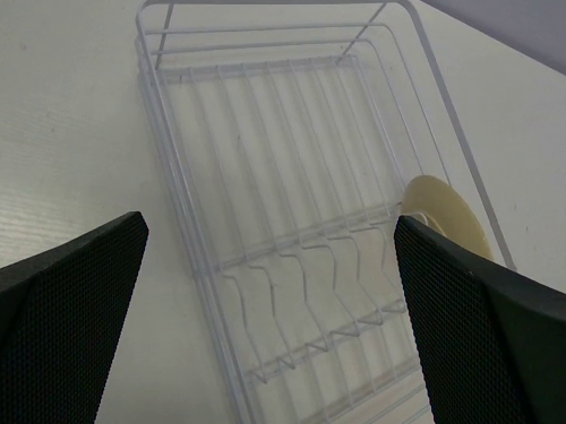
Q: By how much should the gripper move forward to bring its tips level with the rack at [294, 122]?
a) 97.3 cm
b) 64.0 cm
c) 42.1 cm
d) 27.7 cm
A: d
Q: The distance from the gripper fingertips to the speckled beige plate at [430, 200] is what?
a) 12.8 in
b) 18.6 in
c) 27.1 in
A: a
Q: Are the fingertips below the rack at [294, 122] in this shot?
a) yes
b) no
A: a
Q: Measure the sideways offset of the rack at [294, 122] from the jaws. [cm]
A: Right 1.4 cm
